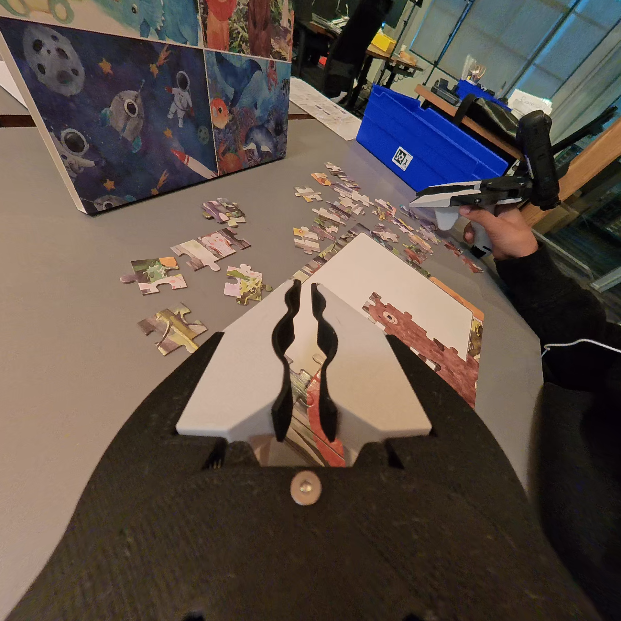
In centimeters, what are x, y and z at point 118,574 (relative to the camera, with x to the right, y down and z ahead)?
(-2.9, 4.1, 4.0)

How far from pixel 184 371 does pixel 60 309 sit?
5.90 inches

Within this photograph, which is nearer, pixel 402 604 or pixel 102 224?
pixel 402 604

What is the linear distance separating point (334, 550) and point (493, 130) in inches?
73.64

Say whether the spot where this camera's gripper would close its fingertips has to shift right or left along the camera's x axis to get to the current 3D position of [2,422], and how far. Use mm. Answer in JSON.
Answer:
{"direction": "left", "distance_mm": 150}

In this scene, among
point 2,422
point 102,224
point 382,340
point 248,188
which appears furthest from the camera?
point 248,188

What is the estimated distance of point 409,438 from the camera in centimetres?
6.3

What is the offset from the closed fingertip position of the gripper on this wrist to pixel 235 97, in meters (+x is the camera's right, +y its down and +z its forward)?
(-0.084, -0.224, 0.139)

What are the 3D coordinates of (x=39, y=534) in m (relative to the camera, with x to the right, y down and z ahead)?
(-0.116, 0.096, 0.111)

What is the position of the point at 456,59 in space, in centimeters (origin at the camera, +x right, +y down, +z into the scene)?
(276.1, -476.5, 493.7)

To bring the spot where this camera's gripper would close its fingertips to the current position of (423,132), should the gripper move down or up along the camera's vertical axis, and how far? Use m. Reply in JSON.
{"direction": "up", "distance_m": 0.327}

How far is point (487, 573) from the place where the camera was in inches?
1.59

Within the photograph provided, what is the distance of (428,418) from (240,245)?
238 mm

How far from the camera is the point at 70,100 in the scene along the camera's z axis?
0.580 ft

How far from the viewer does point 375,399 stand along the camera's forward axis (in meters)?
0.072

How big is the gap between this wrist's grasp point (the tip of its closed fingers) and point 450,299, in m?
0.271

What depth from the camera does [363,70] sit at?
3437mm

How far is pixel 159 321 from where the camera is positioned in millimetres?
185

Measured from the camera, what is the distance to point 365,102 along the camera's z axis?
3.805 m

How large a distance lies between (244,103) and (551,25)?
731.6 cm

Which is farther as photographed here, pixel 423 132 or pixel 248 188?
pixel 423 132

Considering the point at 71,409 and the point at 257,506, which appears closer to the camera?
the point at 257,506

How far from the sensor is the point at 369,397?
0.072m

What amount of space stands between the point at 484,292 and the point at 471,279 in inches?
1.06

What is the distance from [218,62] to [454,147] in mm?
417

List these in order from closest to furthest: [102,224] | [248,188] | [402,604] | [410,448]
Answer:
[402,604] < [410,448] < [102,224] < [248,188]

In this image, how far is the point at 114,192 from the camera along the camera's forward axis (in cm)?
22.3
